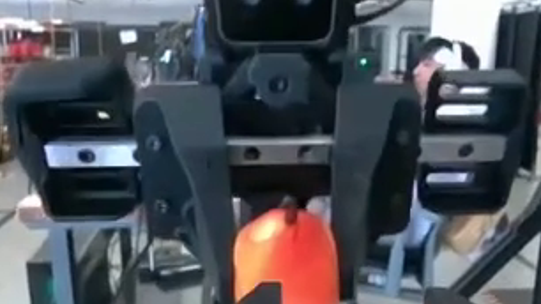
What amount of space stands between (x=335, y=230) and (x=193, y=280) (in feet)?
8.591

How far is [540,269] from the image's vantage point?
0.665 m

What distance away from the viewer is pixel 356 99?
194 mm

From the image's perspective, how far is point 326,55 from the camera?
22.3 centimetres

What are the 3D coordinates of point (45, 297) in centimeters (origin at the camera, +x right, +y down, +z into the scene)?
(-83.5, 54.3, 211.4)

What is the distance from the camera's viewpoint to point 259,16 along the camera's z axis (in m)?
0.214

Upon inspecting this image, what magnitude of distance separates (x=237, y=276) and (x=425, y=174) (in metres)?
0.118

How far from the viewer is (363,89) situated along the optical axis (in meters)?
0.196

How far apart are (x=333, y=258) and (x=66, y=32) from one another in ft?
18.632

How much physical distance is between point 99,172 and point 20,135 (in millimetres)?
32

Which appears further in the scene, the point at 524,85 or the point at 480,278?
the point at 480,278

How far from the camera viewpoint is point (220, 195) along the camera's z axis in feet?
0.559

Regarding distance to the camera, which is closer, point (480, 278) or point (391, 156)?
point (391, 156)

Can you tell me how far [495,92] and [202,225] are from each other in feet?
0.391

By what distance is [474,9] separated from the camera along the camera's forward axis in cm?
423.3

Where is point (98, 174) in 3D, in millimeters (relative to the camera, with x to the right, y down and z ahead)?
(-67, 9, 227)

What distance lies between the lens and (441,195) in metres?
0.232

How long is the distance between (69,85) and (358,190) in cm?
10.5

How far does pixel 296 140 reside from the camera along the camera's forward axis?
21.4 centimetres

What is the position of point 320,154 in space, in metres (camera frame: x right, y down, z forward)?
(0.019, 0.001, 0.215)
